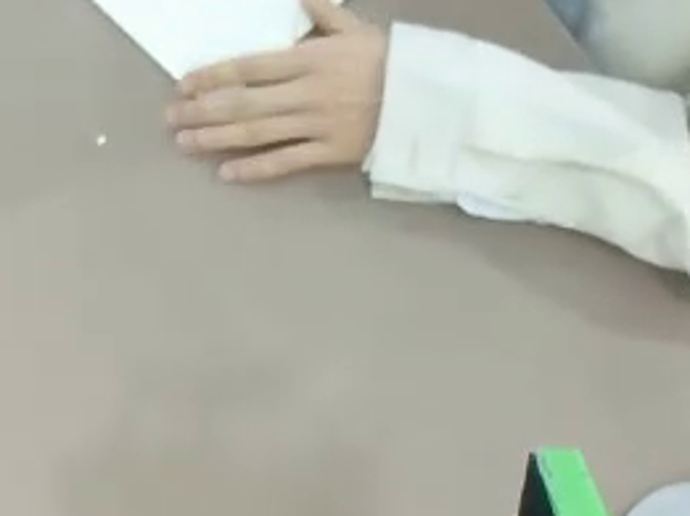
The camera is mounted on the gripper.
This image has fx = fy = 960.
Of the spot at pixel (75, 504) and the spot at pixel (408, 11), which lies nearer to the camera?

spot at pixel (75, 504)

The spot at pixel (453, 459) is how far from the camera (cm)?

53.4

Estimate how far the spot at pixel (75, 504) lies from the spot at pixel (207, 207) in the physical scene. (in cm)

18.4

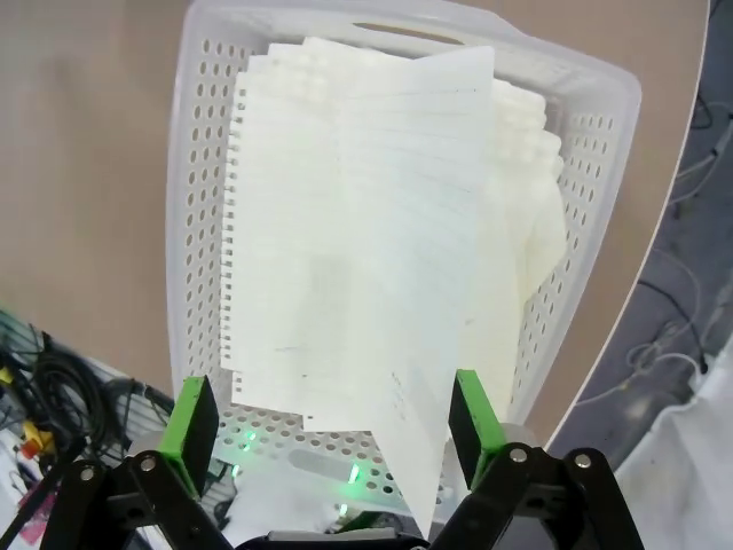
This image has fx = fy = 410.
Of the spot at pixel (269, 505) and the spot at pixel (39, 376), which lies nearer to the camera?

spot at pixel (269, 505)

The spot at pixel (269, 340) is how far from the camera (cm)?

28.3

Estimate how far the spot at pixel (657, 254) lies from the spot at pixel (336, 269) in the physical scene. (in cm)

120.4

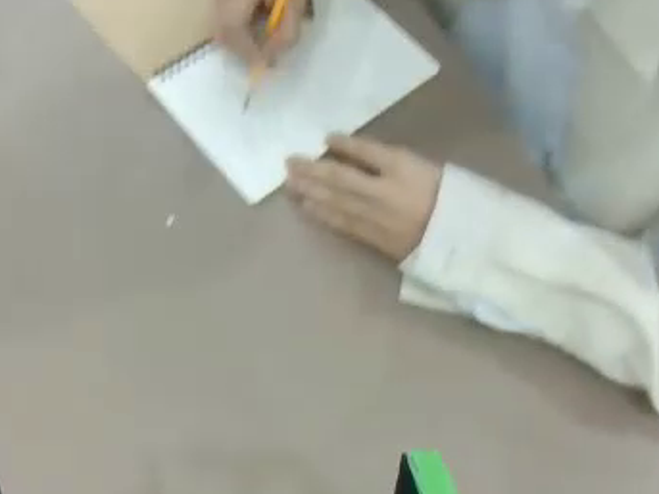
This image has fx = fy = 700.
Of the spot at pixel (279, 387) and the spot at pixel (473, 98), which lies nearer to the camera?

spot at pixel (279, 387)

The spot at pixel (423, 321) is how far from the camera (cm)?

50.6

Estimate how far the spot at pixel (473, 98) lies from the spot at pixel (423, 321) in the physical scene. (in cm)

20.5

